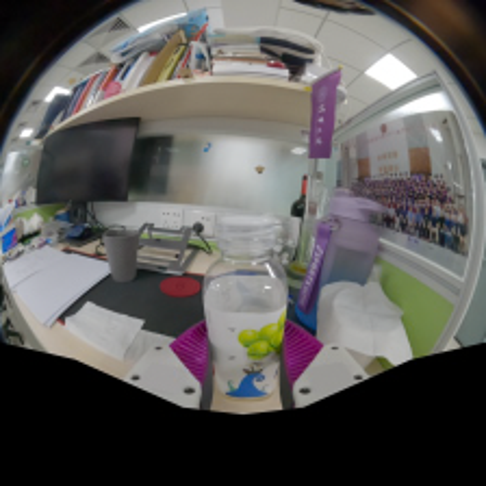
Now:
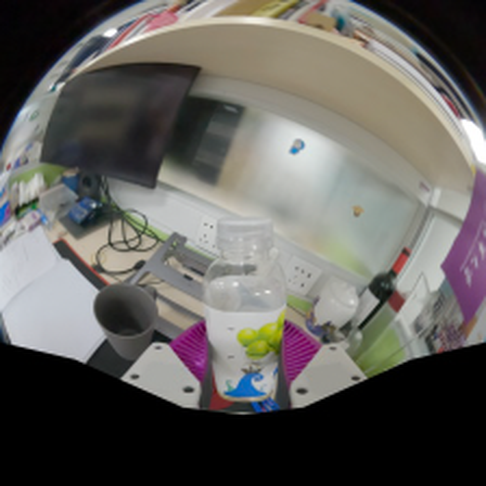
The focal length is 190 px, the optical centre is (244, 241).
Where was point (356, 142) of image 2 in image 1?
[243, 128]
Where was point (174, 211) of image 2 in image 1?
[143, 214]
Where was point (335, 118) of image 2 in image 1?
[225, 120]
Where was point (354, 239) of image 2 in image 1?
[266, 189]
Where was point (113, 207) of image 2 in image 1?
[100, 226]
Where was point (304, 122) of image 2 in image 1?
[208, 130]
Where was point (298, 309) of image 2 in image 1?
hidden
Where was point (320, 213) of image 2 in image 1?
[234, 181]
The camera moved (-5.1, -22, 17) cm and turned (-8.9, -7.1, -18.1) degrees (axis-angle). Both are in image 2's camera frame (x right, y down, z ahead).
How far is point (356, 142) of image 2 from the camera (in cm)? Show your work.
In image 1: (243, 128)
Lens distortion: too large to triangulate
Estimated depth ≈ 31.5 cm
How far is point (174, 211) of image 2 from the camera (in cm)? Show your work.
In image 1: (143, 214)
Lens distortion: too large to triangulate
Estimated depth ≈ 46.1 cm
